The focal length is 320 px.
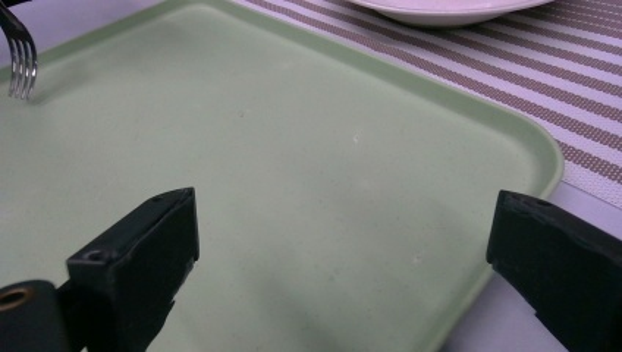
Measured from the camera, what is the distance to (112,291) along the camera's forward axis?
0.05 m

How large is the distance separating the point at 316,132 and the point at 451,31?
153 millimetres

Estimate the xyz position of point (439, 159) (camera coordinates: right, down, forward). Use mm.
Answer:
(67, -9, 166)

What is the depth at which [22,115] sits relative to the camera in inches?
9.60

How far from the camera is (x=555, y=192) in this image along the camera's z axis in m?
0.15

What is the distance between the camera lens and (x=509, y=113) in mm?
167

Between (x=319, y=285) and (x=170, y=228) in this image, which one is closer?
(x=170, y=228)

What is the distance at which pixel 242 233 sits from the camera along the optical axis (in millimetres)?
153

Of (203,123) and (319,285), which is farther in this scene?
(203,123)

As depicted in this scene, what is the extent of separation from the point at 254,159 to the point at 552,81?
193 mm

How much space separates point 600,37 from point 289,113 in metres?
0.23

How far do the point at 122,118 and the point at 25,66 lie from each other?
0.351ft

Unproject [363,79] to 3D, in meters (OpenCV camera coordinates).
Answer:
(0.036, -0.065, 0.218)

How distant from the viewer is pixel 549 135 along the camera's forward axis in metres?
0.15

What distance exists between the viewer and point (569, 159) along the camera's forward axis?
0.526ft

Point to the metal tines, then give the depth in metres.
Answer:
(21, 50), 0.250 metres

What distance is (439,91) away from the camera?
19.0 cm

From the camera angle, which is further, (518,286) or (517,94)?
(517,94)
